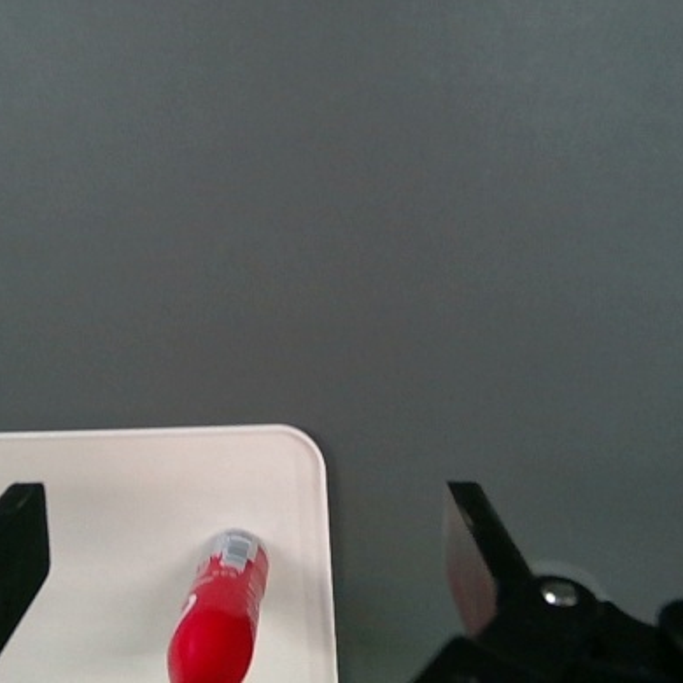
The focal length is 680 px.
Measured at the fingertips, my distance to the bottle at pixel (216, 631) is 27cm.
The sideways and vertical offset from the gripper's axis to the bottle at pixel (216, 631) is 3cm left and 18cm down.
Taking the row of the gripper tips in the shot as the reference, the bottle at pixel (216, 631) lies below it.
